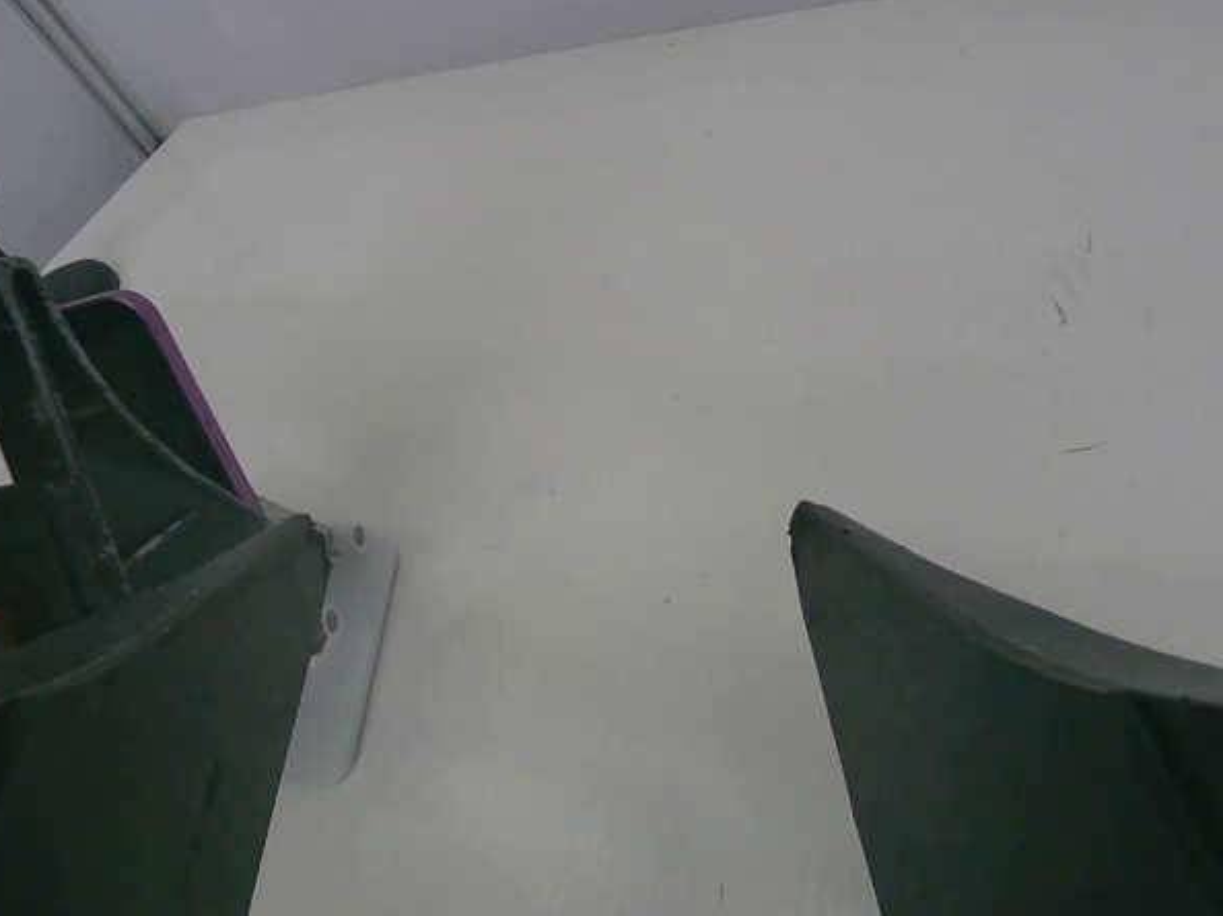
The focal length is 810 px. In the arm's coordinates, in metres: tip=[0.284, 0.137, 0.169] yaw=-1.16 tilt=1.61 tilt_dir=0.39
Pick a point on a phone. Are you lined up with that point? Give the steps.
Phone: at (118, 328)
Spot straight below the gripper: (733, 789)
Error right in the image ≈ -0.145 m
Error up in the image ≈ 0.106 m
Image right, in the arm's axes = (cos(yaw), sin(yaw)) = (cos(-1.16), sin(-1.16)) = (0.399, -0.917)
Image up, in the arm's axes = (-sin(yaw), cos(yaw)) = (0.917, 0.399)
Move = error right × image right + error up × image up = -0.145 × (0.399, -0.917) + 0.106 × (0.917, 0.399) = (0.039, 0.175) m
Goal = tip + move = (0.284, 0.137) + (0.039, 0.175) = (0.323, 0.312) m
Length of the move = √(0.039² + 0.175²) = 0.179 m
Lined up (within 0.02 m)? 0.179 ≥ 0.02, so no
